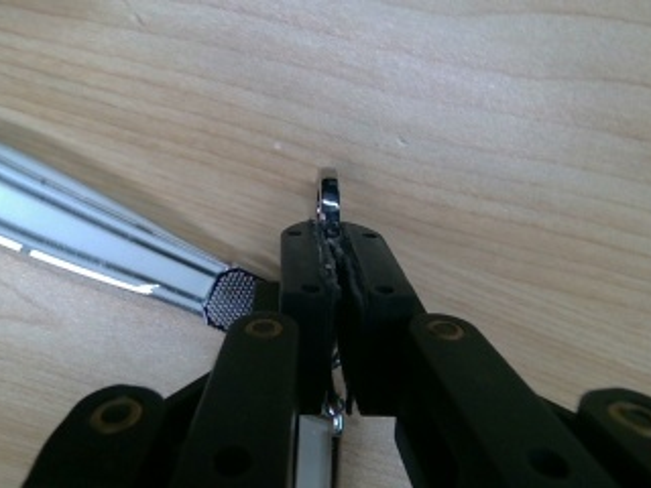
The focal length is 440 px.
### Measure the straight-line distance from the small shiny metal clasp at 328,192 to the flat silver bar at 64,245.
0.062 metres

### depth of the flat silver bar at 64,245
0.092 metres

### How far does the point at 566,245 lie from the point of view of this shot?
0.127 metres

